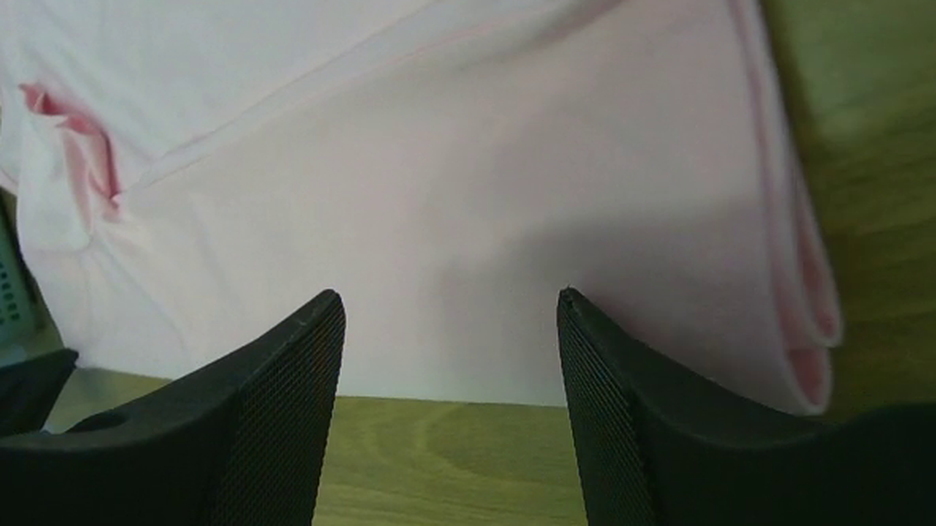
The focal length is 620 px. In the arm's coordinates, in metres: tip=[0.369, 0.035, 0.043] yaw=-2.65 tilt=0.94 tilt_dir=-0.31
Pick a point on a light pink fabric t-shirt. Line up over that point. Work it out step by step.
Light pink fabric t-shirt: pixel (445, 84)
Going straight down, the gripper lands at: (521, 275)
Offset right in the image ≈ -0.026 m
Offset up in the image ≈ 0.050 m
Image right, in the arm's axes = (cos(yaw), sin(yaw)) = (cos(-2.65), sin(-2.65)) = (-0.882, -0.472)
Image up, in the arm's axes = (-sin(yaw), cos(yaw)) = (0.472, -0.882)
Move = offset right * image right + offset up * image up = -0.026 * (-0.882, -0.472) + 0.050 * (0.472, -0.882) = (0.047, -0.032) m
New position = tip + move = (0.369, 0.035) + (0.047, -0.032) = (0.416, 0.003) m
Distance to move = sqrt(0.047^2 + (-0.032)^2) = 0.057 m
Already lined up (within 0.02 m)? 0.057 >= 0.02, so no
